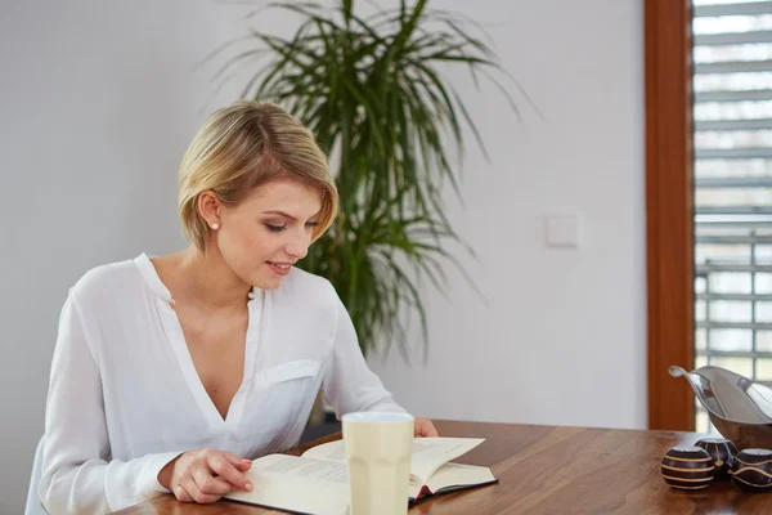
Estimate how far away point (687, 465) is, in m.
1.193
